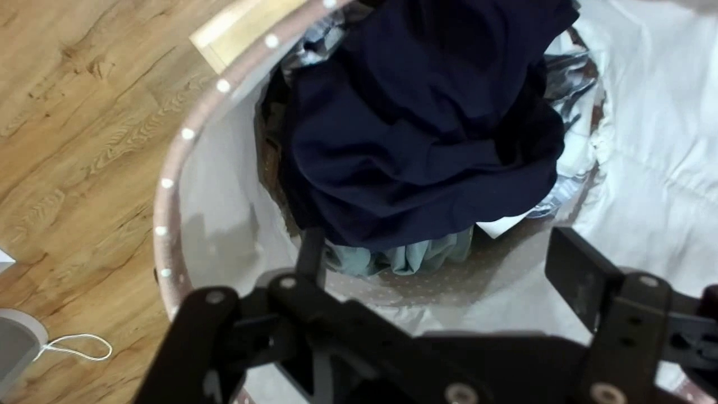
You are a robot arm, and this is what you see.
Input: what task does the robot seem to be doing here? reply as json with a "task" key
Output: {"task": "handling clothes or cloth in a laundry basket"}
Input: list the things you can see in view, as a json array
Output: ["black gripper", "fabric basket with polka dot rim", "dark blue cloth", "pale green cloth", "wood-look floor", "grey object", "thin white cord loop"]
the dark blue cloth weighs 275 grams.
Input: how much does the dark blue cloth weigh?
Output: the dark blue cloth weighs 275 grams.
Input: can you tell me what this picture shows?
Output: a black gripper is held over a light-coloured fabric basket with a dark blue cloth and other fabrics inside, on a wood-look floor.
Input: Find the real distance, not the image one, between the laundry bag at <168, 185> and the point at <631, 356>. (Unit: centimeters)
Output: roughly 17.2 cm
